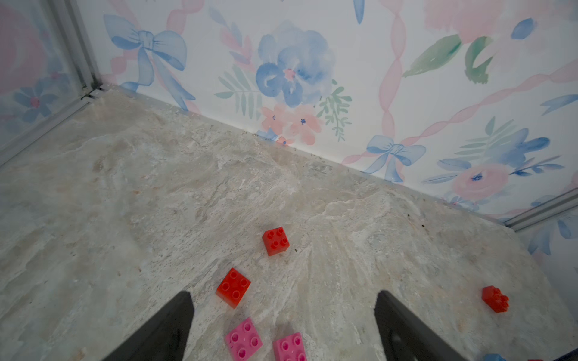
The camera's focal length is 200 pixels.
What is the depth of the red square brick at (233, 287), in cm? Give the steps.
True size ~ 3.1 cm
Edge pixels: (222, 280), (243, 294)
Size in pixels = sqrt((243 - 222)**2 + (294 - 280)**2) = 25 px
Depth = focal length * true size / size in pixels = 200 * 3.1 / 25 = 24.8 cm
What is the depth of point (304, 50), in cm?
36.6
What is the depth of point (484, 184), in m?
0.55
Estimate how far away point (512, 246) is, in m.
0.54
